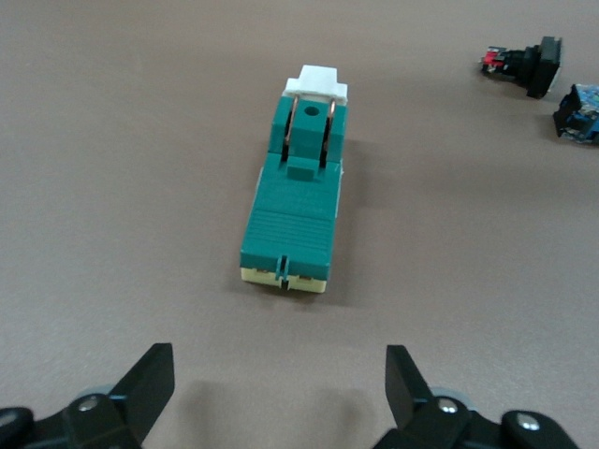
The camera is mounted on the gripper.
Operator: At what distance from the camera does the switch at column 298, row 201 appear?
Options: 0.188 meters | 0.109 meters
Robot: 0.188 meters
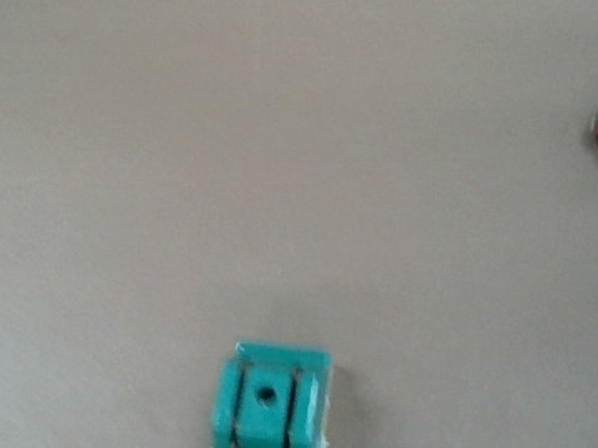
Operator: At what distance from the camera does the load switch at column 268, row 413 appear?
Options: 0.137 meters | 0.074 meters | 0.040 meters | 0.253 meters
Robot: 0.253 meters
